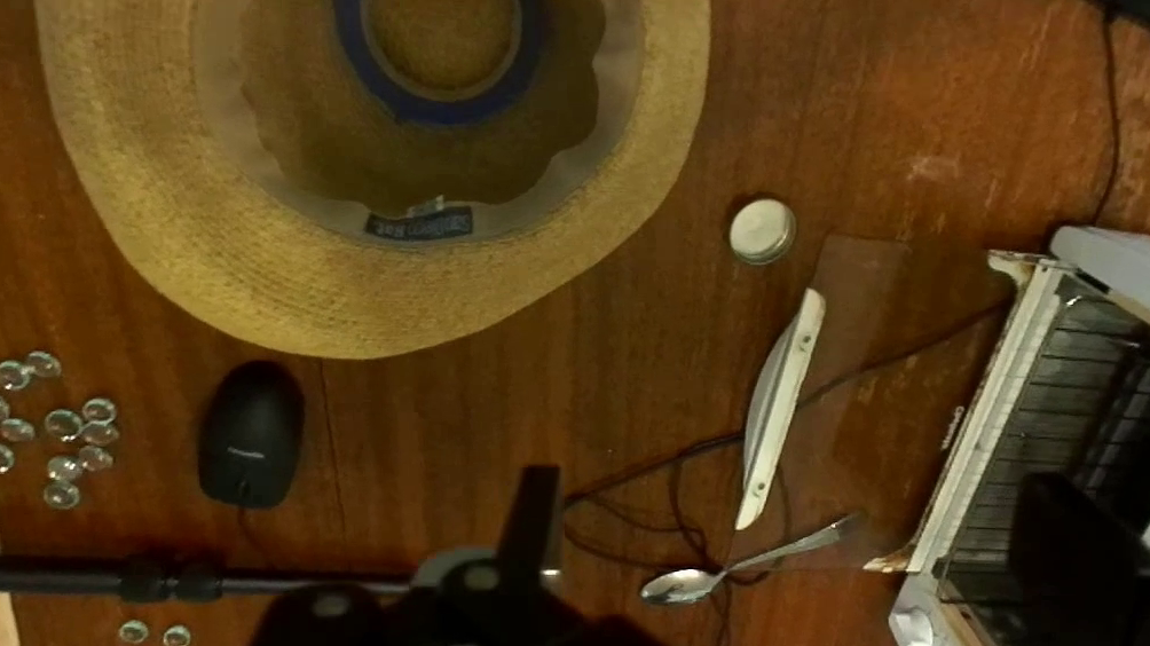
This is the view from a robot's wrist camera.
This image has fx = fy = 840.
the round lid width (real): 46mm
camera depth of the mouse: 541mm
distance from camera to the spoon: 696mm
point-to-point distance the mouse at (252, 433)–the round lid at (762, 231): 355mm
